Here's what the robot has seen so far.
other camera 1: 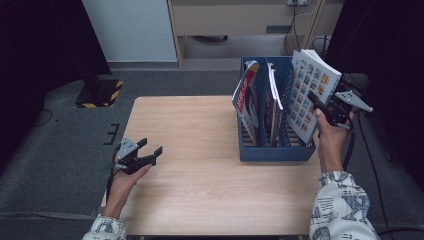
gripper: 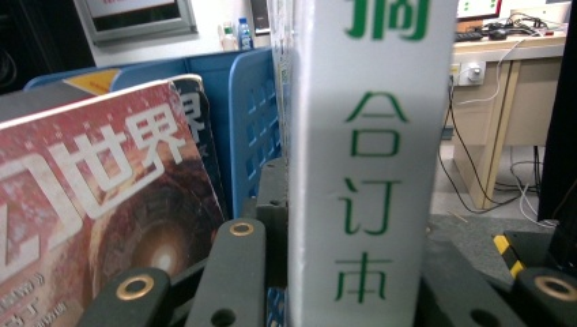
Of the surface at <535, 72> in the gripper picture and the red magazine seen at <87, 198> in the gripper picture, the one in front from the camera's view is the red magazine seen at <87, 198> in the gripper picture.
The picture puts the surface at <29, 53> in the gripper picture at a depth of 51.2 inches.
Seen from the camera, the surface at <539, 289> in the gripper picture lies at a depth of 2.2 inches.
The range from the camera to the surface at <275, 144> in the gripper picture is 8.8 inches.
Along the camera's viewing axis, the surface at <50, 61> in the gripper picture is 51.6 inches out.
